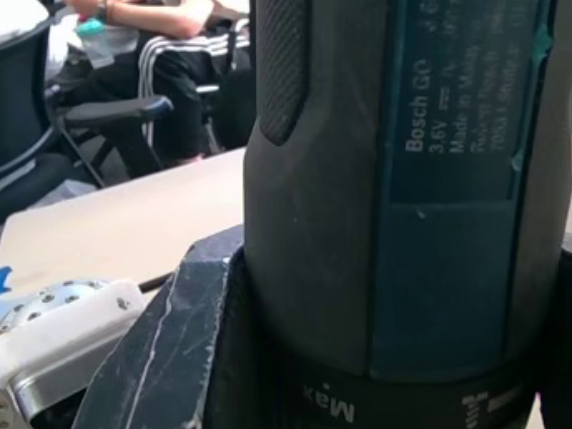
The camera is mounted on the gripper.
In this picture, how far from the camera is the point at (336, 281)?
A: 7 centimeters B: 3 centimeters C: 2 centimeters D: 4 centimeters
A
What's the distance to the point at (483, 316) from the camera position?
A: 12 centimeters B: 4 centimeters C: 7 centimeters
C
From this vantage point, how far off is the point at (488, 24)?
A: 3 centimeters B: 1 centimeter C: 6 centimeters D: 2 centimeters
C
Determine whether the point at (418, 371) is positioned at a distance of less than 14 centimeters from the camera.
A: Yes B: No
A
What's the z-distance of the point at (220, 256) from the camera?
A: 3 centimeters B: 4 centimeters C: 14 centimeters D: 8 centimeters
D
